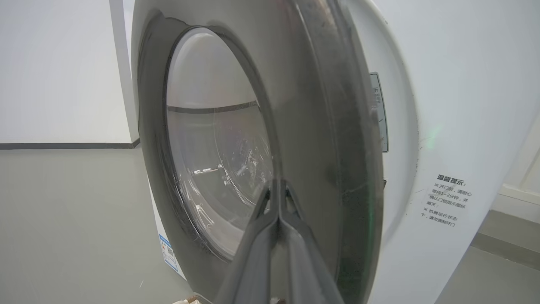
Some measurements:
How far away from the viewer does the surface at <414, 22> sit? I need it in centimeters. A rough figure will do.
16 cm

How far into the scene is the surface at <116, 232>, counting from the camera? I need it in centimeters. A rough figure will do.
75 cm

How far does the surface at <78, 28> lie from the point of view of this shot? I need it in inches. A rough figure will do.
41 in

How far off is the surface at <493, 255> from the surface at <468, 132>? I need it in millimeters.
985 mm

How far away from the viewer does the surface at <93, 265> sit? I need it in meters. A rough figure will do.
0.62 m

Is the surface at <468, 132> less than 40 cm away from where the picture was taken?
yes

